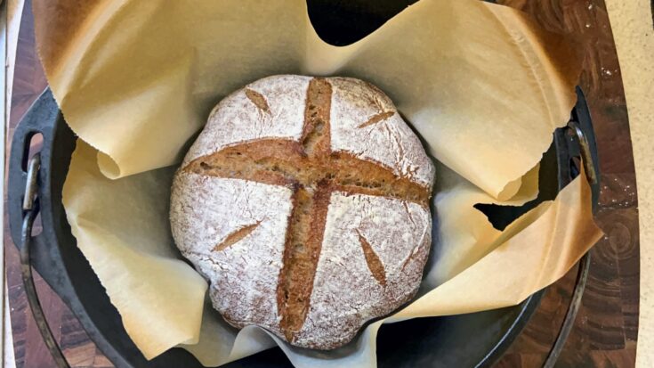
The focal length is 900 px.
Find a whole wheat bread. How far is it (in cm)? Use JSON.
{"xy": [306, 207], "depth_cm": 65.5}
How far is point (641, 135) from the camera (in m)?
0.768
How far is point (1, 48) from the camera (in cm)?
75.4
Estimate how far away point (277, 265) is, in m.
0.655
